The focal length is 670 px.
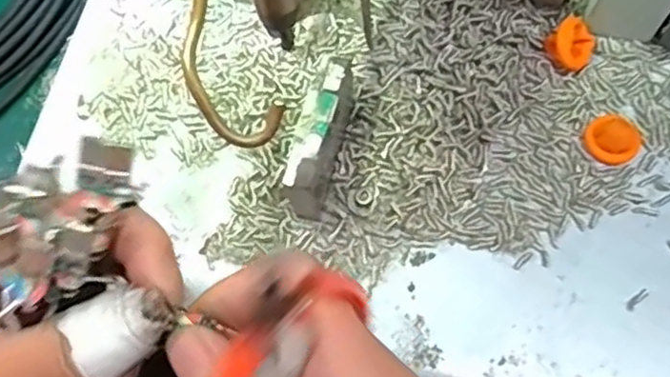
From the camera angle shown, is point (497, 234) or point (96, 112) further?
point (96, 112)

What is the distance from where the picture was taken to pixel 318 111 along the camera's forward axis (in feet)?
0.741

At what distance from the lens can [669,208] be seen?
0.250 meters

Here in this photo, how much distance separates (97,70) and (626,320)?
0.229 meters

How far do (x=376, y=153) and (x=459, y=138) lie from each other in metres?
0.033

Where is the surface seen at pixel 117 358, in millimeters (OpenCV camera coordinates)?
(-59, 46, 184)

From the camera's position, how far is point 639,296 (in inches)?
9.45

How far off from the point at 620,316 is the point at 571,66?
98mm

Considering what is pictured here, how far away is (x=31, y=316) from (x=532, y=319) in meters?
0.163

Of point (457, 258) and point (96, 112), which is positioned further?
point (96, 112)

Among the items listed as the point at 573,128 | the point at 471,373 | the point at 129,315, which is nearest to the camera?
the point at 129,315

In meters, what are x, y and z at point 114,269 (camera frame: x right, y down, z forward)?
(-0.063, 0.023, 0.193)

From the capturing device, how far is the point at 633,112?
26.2 cm

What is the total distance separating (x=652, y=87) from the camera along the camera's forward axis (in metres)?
0.265

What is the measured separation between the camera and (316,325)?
0.171 metres

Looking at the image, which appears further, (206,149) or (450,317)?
(206,149)

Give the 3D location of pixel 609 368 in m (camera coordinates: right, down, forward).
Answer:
(0.096, 0.063, 0.234)

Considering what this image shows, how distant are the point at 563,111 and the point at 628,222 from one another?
0.161 ft

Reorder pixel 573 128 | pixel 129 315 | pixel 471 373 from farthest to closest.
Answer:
pixel 573 128 > pixel 471 373 > pixel 129 315

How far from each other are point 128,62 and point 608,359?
220 millimetres

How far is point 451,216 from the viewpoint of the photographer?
252 millimetres

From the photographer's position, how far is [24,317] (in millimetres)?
180

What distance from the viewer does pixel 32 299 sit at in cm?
17.8
